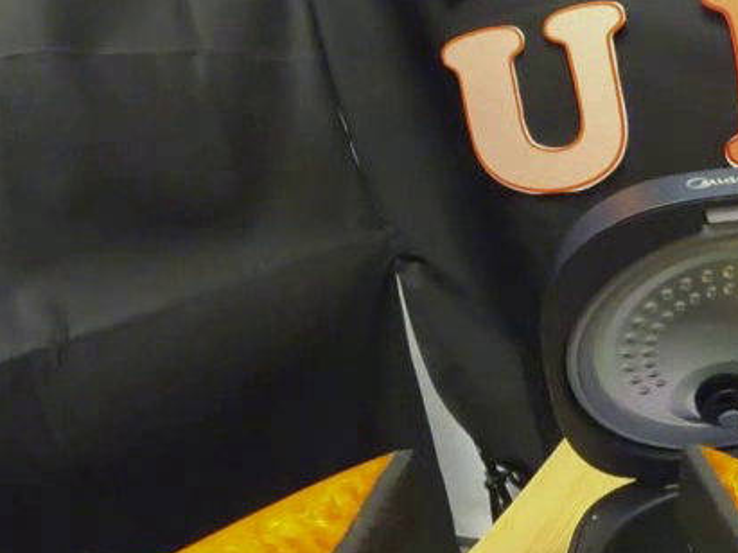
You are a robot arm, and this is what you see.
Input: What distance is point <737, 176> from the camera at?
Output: 9.4 inches
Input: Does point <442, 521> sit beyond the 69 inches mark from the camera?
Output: no
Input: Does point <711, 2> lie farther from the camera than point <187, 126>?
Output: no
